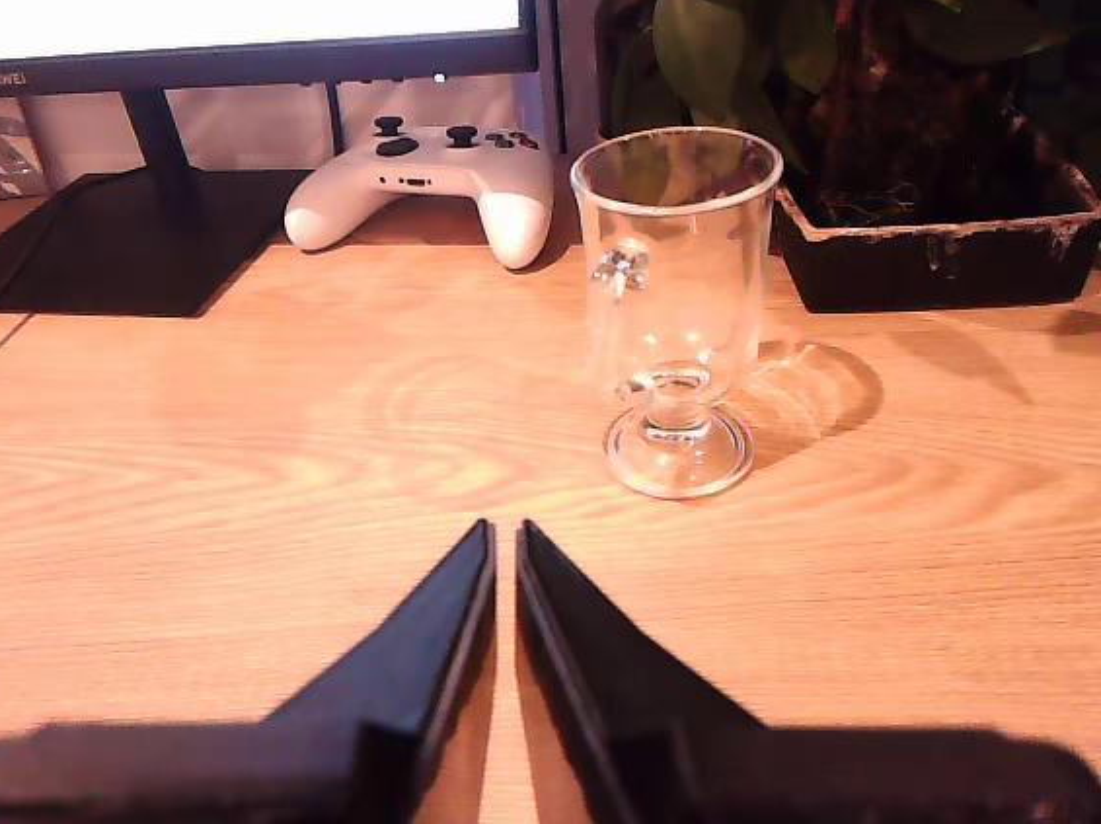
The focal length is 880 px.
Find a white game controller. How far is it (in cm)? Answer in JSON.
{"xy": [501, 170], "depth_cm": 46.6}
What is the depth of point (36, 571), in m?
0.32
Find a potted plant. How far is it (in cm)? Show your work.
Position in the image: (852, 26)
Edges: (605, 99), (1012, 99)
Apparent size = 1012 - 605 = 407 px
Physical size ~ 19.4 cm
Depth = focal length * physical size / apparent size = 880 * 19.4 / 407 = 41.9 cm
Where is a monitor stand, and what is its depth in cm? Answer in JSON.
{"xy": [151, 240], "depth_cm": 54.0}
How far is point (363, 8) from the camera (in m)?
0.39
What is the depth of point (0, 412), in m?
0.41
